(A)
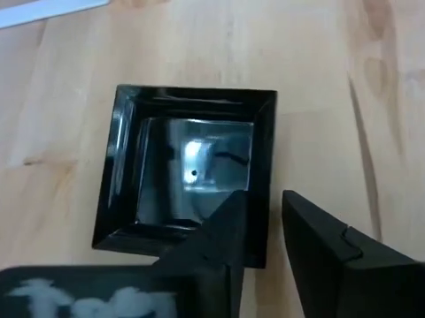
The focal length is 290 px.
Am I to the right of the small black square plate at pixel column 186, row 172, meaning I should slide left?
Yes
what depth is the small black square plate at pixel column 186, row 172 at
Approximately 115 mm
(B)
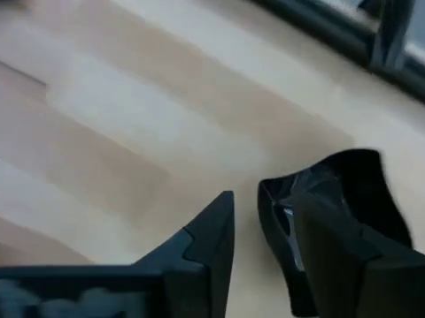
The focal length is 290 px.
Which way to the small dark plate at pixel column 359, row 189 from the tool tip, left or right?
Right
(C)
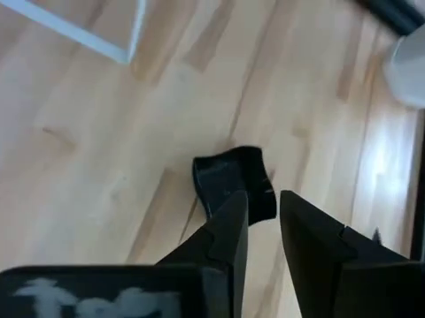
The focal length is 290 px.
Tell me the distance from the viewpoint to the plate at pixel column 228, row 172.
Approximately 300 mm
